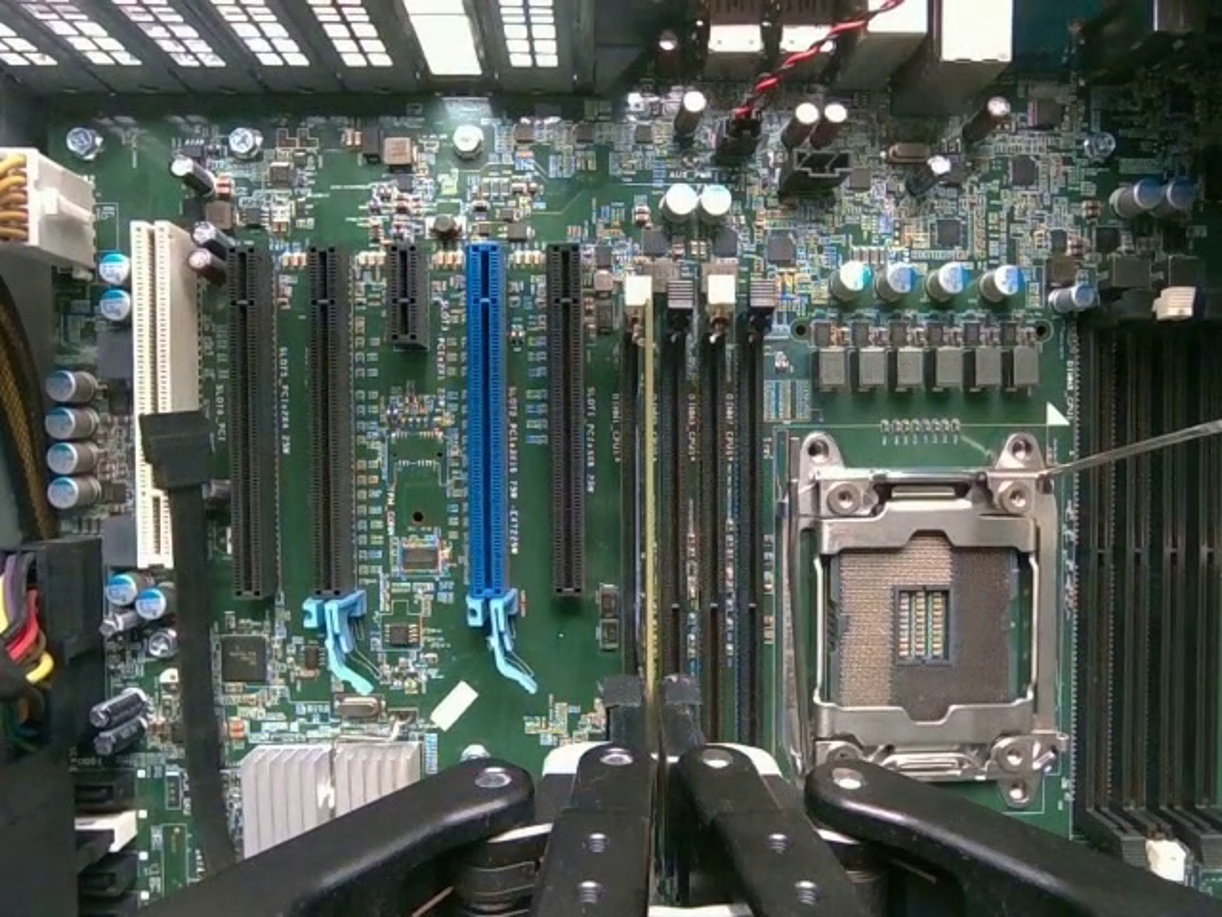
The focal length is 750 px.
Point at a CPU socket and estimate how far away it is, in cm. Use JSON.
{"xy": [930, 597], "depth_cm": 20.1}
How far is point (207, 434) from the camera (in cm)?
18.4
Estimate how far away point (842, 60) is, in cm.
18.6
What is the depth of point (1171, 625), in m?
0.204
